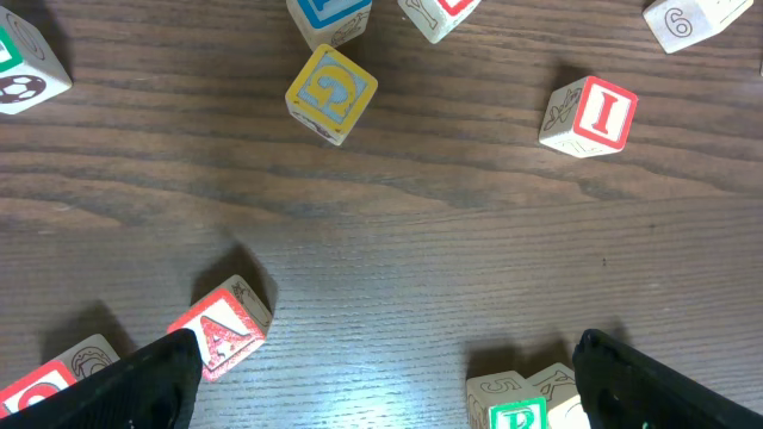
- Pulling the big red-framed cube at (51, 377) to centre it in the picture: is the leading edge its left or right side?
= right
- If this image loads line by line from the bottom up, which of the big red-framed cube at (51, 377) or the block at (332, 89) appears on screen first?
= the big red-framed cube
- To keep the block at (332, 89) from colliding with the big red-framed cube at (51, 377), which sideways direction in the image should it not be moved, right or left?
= left
